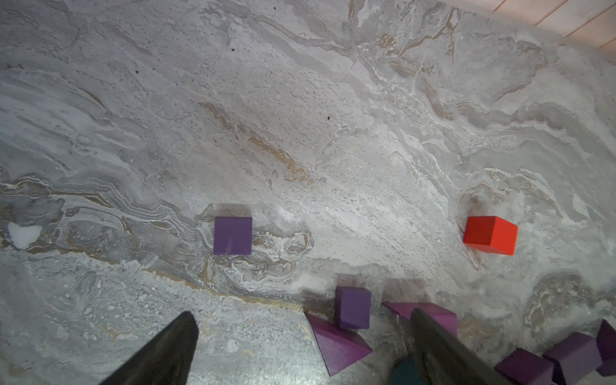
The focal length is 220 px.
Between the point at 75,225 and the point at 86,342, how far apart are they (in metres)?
0.084

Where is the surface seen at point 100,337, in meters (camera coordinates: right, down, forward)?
(-0.154, 0.101, 0.164)

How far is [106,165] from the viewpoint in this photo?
177 mm

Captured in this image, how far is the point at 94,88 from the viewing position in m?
0.180

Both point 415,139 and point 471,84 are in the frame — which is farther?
point 471,84

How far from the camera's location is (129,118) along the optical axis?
183 millimetres

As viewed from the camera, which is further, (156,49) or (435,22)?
(435,22)

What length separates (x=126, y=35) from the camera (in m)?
0.190

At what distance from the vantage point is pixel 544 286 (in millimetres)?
251

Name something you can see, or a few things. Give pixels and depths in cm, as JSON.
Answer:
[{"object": "purple cube", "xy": [232, 235], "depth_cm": 17.7}, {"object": "purple wedge", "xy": [336, 346], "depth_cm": 16.9}]

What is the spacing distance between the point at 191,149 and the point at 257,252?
103mm

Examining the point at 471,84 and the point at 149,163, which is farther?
the point at 471,84

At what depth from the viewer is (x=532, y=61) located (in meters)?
0.282

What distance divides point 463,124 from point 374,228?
0.161m

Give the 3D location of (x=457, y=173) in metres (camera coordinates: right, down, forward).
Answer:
(0.174, -0.024, 0.242)

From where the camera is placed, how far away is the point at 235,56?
0.207m

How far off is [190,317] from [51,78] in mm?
226

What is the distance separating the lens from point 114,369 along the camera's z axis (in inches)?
6.45
